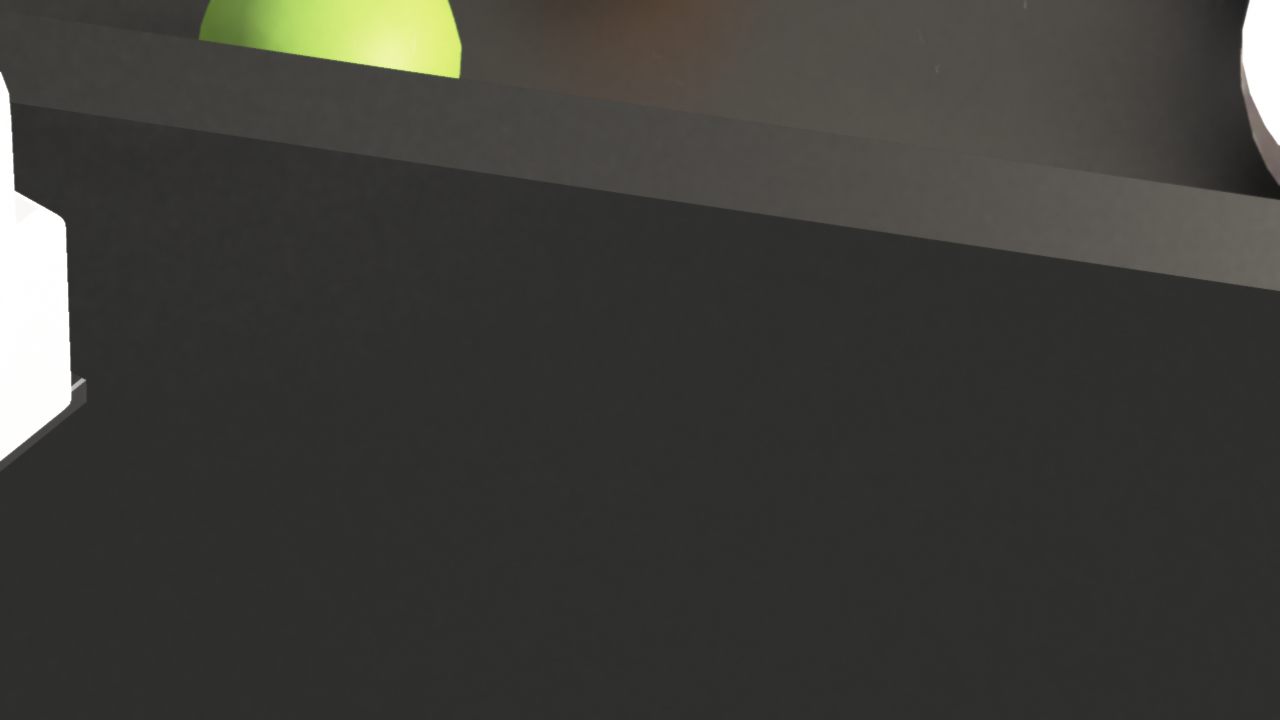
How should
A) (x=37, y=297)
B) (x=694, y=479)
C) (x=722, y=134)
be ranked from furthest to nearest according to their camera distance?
(x=694, y=479) → (x=722, y=134) → (x=37, y=297)

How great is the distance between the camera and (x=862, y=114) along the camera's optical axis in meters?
0.885

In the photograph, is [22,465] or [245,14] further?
[245,14]

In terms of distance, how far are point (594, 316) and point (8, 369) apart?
11.0 cm

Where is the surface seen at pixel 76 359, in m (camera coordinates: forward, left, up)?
(0.601, 0.104, 0.000)

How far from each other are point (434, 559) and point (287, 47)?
0.210m

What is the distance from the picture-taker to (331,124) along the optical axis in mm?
548

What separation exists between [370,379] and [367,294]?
2.5cm

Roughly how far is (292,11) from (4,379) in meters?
0.312

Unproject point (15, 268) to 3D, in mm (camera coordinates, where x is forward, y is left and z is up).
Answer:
(473, 91, 13)

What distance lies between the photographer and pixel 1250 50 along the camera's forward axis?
0.849m

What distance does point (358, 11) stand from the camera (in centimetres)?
81.0

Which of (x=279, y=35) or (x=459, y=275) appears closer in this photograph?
(x=459, y=275)

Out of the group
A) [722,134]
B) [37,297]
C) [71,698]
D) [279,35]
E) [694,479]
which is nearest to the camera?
[37,297]

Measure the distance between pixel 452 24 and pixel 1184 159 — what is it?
0.205m

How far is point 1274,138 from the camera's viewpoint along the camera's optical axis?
0.832 meters

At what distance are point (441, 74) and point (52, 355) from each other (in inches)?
12.43

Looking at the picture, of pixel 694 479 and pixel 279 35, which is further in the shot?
pixel 279 35

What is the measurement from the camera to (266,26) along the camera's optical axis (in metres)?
0.810

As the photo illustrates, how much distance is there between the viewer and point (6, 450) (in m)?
0.521

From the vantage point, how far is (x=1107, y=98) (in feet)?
2.938

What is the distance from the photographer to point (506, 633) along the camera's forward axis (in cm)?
65.7

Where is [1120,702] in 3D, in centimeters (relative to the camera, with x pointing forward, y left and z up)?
(64.9, -9.6, -6.8)
